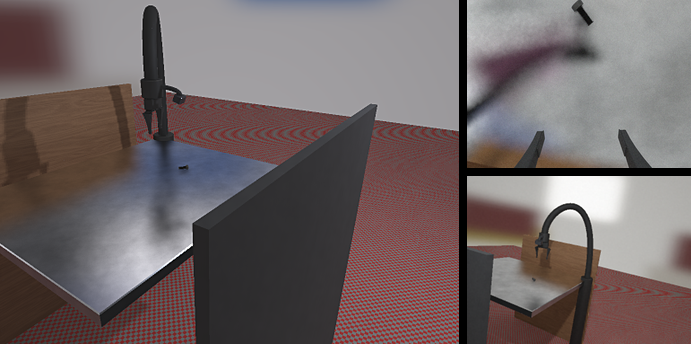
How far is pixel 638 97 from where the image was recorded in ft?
0.82

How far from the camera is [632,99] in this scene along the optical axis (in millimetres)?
252

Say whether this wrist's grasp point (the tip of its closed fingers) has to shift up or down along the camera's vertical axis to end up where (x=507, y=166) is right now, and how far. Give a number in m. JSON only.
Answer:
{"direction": "down", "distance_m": 0.136}

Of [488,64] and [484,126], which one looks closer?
[488,64]

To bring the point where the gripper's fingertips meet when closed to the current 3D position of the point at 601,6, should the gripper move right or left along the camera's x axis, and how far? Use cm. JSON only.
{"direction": "right", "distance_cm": 2.7}

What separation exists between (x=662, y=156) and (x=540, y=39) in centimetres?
32.2

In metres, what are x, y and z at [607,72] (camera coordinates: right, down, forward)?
(0.045, -0.019, 0.234)

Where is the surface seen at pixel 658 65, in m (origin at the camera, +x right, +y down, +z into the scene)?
(0.122, -0.029, 0.228)

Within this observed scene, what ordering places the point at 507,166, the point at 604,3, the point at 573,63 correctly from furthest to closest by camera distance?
the point at 507,166 → the point at 573,63 → the point at 604,3

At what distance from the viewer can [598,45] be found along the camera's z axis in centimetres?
21.9

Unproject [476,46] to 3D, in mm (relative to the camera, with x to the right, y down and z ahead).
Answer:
(-154, -57, 223)

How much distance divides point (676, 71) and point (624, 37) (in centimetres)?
10.2

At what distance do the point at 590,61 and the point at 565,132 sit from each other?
144 mm

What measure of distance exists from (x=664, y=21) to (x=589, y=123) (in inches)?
7.87

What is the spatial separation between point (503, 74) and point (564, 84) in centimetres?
10.0

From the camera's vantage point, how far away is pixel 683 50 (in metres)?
0.22

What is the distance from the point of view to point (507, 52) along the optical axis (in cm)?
22.5

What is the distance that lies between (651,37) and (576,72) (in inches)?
4.74

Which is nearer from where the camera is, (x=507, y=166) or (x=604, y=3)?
(x=604, y=3)

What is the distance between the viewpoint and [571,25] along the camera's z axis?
209 millimetres

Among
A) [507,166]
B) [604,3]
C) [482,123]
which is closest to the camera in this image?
[604,3]

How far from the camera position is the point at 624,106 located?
0.26 m

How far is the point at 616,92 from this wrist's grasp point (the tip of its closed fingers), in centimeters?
13.9

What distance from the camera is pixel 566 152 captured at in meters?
0.30

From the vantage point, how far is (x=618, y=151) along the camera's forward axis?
0.30 metres

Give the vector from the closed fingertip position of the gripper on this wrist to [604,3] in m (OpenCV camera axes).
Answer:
(0.032, -0.150, 0.072)

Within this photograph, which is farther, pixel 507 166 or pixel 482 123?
pixel 507 166
